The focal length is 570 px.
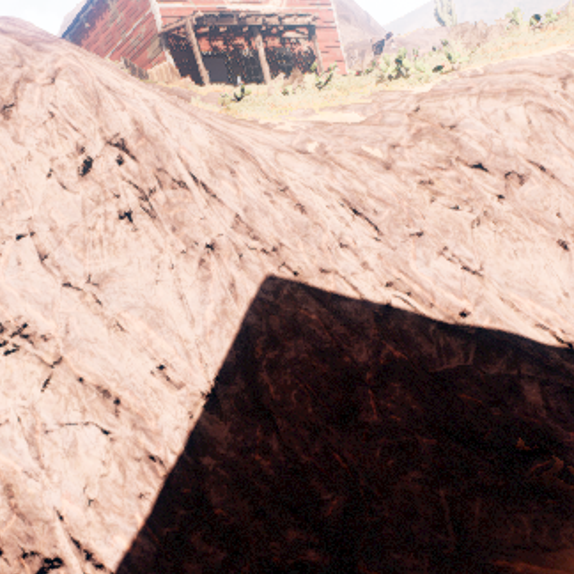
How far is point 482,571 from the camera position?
420cm

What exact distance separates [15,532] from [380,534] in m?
2.92

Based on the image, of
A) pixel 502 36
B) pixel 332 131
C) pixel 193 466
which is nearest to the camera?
pixel 193 466

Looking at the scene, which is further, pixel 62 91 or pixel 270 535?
pixel 62 91

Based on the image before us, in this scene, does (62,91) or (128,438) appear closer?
(128,438)

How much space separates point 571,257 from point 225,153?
4.29 meters

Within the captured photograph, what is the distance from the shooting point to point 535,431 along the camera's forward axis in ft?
17.9

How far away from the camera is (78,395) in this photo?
487 centimetres

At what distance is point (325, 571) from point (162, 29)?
880 inches

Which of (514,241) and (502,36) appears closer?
(514,241)

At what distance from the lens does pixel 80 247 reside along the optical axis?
224 inches

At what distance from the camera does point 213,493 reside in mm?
4586

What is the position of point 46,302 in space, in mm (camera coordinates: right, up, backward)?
(-2318, -157, -5306)

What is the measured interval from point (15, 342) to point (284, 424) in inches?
102

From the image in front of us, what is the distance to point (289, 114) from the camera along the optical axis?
9.59 m

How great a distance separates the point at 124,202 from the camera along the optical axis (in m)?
6.05

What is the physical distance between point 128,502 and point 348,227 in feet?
12.9

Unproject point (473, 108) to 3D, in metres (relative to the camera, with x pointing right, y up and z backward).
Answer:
(2.49, 2.33, -8.42)

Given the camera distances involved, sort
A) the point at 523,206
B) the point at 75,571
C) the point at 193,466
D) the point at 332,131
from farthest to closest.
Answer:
1. the point at 332,131
2. the point at 523,206
3. the point at 193,466
4. the point at 75,571

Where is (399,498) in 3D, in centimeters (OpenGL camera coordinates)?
(95, -182, -473)

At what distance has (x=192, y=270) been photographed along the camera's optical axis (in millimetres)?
5874

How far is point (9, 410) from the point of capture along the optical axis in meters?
4.65

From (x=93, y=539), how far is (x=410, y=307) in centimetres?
399
